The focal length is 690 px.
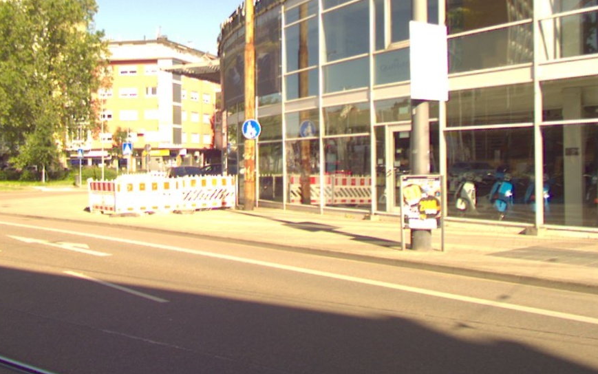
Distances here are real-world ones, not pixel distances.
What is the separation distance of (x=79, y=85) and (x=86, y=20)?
22.2 feet

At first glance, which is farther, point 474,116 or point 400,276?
point 474,116

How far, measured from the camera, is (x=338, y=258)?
12.2m

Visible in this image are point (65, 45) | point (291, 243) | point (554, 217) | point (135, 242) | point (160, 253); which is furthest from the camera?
point (65, 45)

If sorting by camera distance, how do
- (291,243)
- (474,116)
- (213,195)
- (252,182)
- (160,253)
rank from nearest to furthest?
1. (160,253)
2. (291,243)
3. (474,116)
4. (213,195)
5. (252,182)

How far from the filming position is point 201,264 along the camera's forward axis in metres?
10.9

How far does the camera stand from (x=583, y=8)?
1385cm

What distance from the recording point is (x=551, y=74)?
47.1ft

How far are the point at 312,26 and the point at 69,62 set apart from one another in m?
41.9

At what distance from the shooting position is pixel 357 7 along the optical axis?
20.4 meters

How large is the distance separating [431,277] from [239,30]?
1695 cm

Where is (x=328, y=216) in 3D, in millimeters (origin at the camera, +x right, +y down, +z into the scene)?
(720, 768, 19390)

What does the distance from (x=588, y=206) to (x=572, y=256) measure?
430cm

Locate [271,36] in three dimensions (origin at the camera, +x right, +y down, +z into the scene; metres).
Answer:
(-0.92, -4.65, 22.07)

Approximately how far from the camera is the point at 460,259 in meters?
11.3

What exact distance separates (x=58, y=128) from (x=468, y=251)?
181ft

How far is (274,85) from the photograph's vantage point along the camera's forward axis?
22029 mm

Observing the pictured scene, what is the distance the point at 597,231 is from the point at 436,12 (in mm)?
10862

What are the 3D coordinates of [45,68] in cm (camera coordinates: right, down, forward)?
(-2270, -1034, 5850)

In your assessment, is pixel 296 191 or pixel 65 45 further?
pixel 65 45

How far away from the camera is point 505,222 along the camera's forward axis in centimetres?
1524

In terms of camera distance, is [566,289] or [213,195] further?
[213,195]

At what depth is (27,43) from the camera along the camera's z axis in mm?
56883
